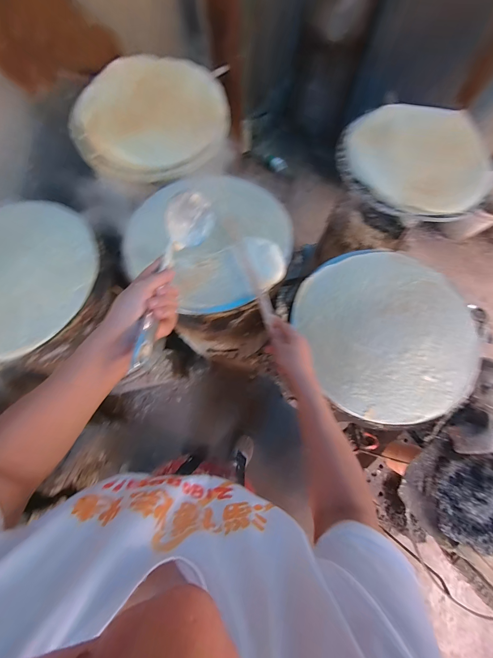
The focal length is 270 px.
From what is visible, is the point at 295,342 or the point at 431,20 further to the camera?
the point at 431,20

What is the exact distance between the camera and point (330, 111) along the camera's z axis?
1616 mm

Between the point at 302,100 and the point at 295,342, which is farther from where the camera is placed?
the point at 302,100

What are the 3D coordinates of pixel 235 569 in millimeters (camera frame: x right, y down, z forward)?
(-9, 196, 223)

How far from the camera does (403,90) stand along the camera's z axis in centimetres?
126.4

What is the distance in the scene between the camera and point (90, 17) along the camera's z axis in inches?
30.25

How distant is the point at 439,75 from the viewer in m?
1.174

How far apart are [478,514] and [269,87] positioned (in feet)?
7.732

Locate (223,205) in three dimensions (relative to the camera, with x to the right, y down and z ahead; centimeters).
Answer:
(-5.1, -27.3, 60.6)

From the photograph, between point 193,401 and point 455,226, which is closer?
point 193,401

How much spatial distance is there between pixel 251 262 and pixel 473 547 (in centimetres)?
71.0

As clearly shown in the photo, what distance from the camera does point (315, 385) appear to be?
0.429 meters

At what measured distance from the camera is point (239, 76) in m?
1.265

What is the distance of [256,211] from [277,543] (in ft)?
1.937

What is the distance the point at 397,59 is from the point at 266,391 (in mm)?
1600

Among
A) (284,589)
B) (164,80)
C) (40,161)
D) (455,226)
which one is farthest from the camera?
(455,226)

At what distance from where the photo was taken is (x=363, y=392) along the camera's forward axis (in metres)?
0.534

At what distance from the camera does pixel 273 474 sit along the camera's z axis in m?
1.214

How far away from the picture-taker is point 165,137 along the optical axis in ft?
2.294

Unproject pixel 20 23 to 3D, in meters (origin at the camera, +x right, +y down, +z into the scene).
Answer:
(-0.570, -0.771, 0.690)

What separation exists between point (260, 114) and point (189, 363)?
176.5cm

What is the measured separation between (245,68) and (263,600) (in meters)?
1.786

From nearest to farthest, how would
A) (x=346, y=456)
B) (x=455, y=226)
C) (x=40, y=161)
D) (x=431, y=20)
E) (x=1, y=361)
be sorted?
(x=346, y=456) < (x=1, y=361) < (x=40, y=161) < (x=431, y=20) < (x=455, y=226)
